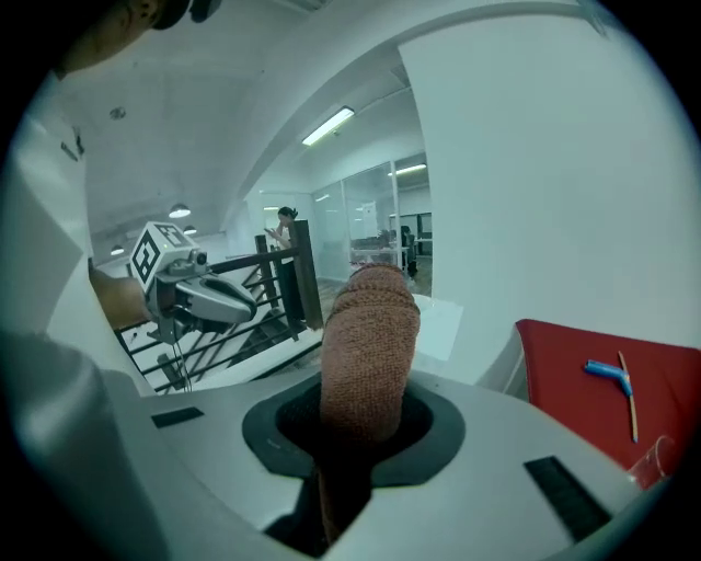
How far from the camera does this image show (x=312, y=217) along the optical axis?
4.360m

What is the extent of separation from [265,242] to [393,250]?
2.251m

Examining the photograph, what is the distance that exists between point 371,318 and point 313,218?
4.811 m

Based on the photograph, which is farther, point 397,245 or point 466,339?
point 397,245

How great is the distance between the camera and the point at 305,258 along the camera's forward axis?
1.559m

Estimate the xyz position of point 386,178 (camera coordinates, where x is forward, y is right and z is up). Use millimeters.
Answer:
(2669, 592, 1879)

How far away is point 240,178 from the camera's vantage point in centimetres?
211.9

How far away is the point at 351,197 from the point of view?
3335 mm

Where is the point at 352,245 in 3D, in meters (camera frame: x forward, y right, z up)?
(3.702, -0.024, 0.824)

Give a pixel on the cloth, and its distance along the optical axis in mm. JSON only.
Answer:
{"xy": [371, 345], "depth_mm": 64}

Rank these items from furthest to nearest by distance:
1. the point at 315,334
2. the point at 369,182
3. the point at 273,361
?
1. the point at 369,182
2. the point at 315,334
3. the point at 273,361

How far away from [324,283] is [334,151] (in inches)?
123.62

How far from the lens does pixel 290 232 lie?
1.501 m

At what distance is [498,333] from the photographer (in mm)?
545

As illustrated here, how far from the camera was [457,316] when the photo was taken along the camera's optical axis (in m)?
0.438

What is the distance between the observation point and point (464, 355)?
66.6 cm

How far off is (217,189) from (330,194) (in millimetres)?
3022

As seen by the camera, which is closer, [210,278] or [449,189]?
[210,278]
